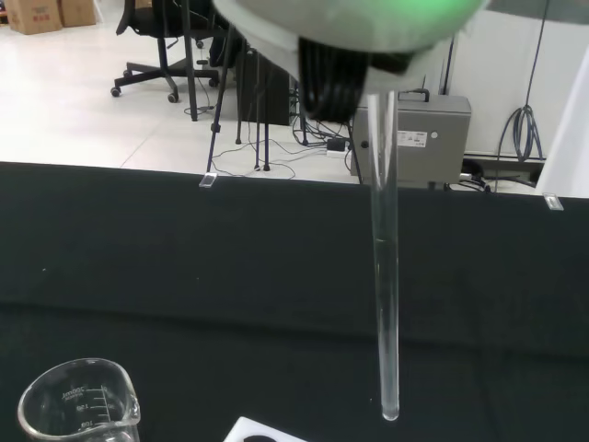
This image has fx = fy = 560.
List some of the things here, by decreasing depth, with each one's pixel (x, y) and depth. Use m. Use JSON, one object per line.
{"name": "black office chair", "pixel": [162, 20], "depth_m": 3.208}
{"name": "coiled black cable", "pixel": [525, 113], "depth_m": 2.404}
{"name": "gray metal box", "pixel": [432, 135], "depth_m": 2.237}
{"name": "clear glass beaker", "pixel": [94, 400], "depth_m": 0.398}

